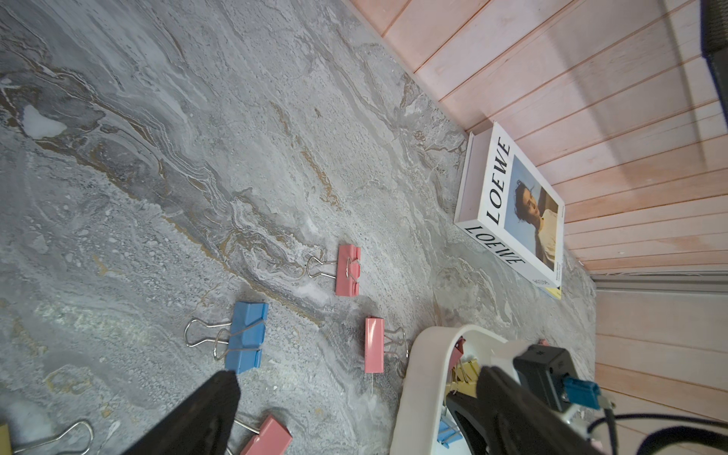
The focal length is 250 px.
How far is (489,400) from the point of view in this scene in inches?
3.47

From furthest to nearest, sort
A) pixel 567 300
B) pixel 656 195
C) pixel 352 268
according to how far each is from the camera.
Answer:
pixel 567 300
pixel 656 195
pixel 352 268

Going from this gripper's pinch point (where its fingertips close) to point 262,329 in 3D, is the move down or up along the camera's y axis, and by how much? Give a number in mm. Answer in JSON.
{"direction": "down", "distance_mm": 27}

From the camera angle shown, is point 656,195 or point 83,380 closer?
point 83,380

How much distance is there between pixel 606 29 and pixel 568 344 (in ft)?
1.774

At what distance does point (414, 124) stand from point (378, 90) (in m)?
0.069

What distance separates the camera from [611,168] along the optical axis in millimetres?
436

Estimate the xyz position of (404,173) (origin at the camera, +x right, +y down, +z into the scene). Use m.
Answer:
(0.062, -0.075, 0.343)

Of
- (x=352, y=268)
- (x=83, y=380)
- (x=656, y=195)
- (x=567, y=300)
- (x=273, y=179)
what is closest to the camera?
(x=83, y=380)

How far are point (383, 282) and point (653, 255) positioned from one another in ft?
2.275

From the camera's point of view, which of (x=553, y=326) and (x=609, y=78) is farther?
(x=553, y=326)

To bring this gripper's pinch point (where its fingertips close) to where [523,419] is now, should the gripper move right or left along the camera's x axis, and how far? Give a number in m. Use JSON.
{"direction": "right", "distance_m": 0.046}

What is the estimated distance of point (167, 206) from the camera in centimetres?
20.1

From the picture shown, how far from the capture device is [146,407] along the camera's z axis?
18.1 centimetres

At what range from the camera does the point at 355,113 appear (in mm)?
312

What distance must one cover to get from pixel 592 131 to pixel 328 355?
496 mm

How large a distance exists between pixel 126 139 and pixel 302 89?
0.535 feet

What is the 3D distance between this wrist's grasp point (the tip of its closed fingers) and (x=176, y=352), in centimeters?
17.2

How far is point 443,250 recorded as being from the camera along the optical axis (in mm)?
368

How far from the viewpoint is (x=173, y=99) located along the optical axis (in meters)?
0.212

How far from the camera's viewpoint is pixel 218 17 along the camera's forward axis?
9.40 inches

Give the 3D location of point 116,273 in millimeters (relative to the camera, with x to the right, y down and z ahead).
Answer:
(-171, 27, 181)

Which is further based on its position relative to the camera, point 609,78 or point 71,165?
point 609,78

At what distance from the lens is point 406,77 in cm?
37.0

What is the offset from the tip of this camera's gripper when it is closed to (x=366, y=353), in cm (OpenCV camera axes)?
(0.9, 6.5, 16.4)

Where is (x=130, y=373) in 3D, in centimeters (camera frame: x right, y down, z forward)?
(-15.9, 9.2, 17.9)

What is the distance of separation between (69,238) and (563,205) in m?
0.698
